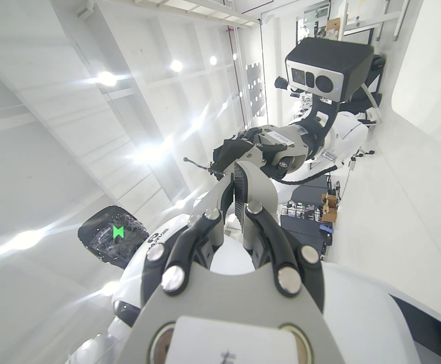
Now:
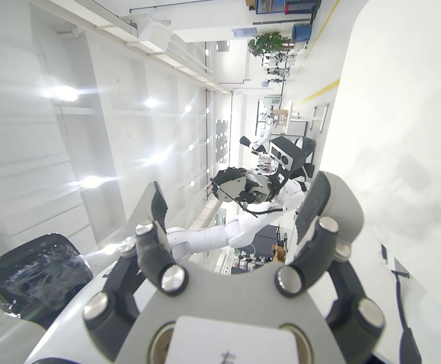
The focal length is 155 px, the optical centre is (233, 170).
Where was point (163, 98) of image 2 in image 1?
[186, 56]
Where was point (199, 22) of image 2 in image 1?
out of view
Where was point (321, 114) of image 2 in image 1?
[399, 6]
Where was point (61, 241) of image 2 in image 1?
[119, 211]
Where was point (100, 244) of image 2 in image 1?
[172, 201]
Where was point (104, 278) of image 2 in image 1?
[149, 245]
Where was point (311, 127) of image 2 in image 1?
[379, 36]
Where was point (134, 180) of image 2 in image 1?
[182, 148]
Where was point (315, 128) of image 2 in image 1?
[386, 35]
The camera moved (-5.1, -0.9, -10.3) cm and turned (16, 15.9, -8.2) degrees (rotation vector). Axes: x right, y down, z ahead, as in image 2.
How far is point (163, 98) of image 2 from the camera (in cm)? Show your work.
Match in image 1: (186, 56)
Lens distortion: small
Corrected for the turn = (186, 56) rotated by (-16, -15.9, 8.2) degrees = (159, 97)
Disparity in x = 159 − 163 = -4 px, too small to triangulate
Depth ≈ 549.3 cm
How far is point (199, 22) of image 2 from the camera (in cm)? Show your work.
Match in image 1: out of view, so can't triangulate
Depth ≈ 433.9 cm
